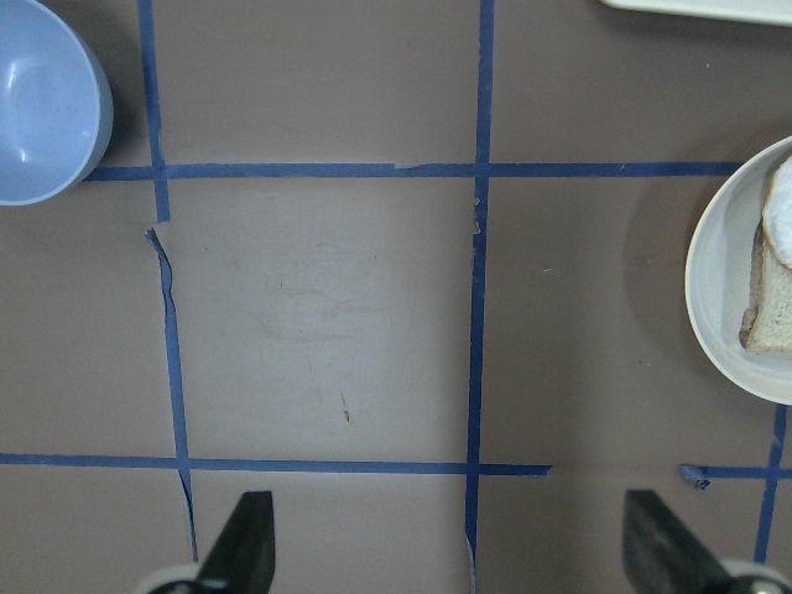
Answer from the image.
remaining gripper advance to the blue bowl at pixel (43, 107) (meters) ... 0.272
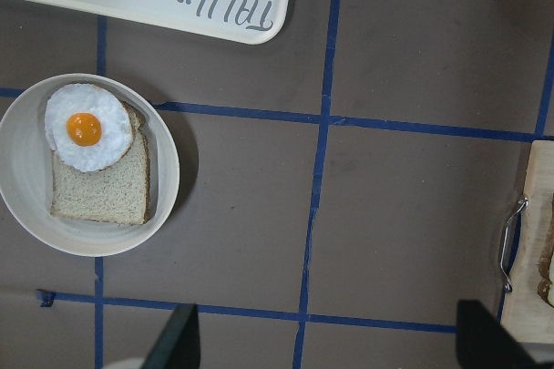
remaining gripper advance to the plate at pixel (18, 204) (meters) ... 0.302
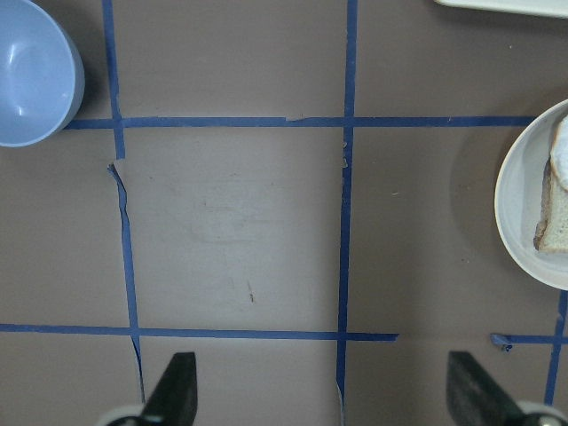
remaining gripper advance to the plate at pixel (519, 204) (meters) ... 0.270
